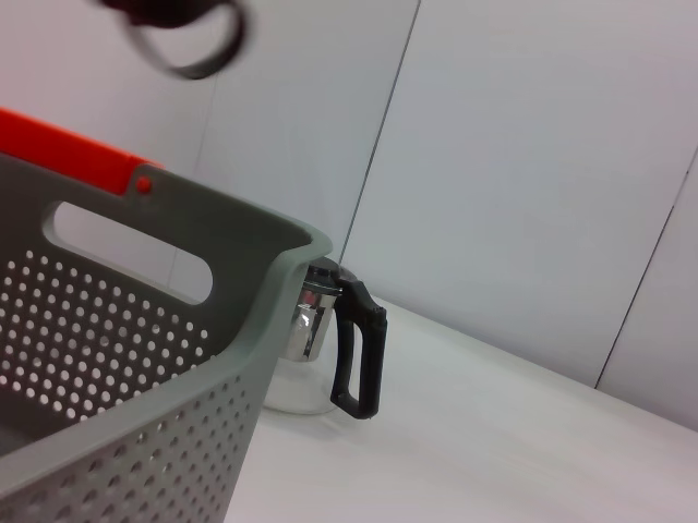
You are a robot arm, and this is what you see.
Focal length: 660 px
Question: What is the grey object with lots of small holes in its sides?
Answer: A plastic basket

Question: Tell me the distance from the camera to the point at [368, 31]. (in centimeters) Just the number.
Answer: 79.4

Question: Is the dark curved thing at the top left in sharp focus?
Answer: No, it looks blurry.

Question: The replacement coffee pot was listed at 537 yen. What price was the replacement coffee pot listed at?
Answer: It was listed at 537 yen.

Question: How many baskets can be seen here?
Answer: One

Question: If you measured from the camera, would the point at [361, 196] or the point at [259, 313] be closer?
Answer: point at [259, 313]

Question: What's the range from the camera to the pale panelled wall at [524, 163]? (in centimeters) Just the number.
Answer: 87.5

